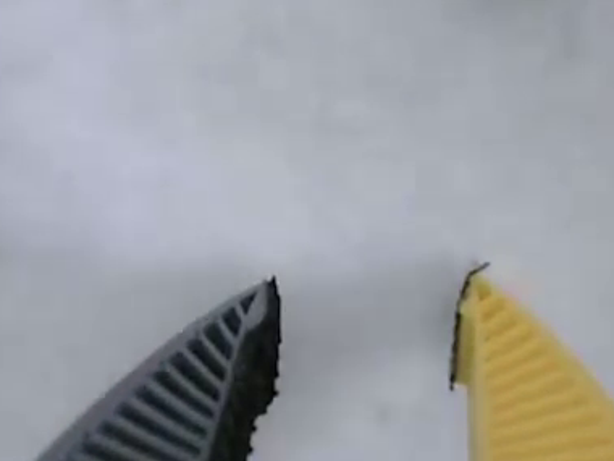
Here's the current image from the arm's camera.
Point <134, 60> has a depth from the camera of 13 cm.
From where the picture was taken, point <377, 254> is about 14 cm away.
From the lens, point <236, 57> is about 13 cm away.
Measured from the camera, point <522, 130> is 13 cm away.
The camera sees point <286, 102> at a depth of 13 cm.
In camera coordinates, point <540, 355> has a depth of 11 cm.
